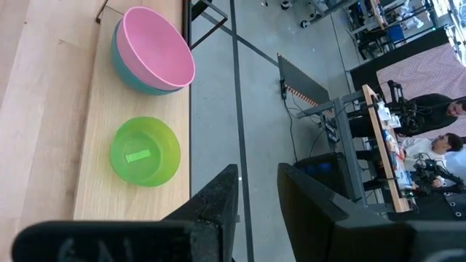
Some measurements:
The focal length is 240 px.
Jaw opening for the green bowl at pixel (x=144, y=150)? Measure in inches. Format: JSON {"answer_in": 4.5}
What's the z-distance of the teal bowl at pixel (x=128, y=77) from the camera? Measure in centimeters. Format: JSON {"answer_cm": 39.0}
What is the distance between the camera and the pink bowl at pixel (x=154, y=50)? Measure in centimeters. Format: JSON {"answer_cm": 45.8}
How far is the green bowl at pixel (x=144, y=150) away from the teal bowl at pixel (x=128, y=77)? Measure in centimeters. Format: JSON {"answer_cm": 13.0}
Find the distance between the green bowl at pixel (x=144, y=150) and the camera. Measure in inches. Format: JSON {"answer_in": 16.8}
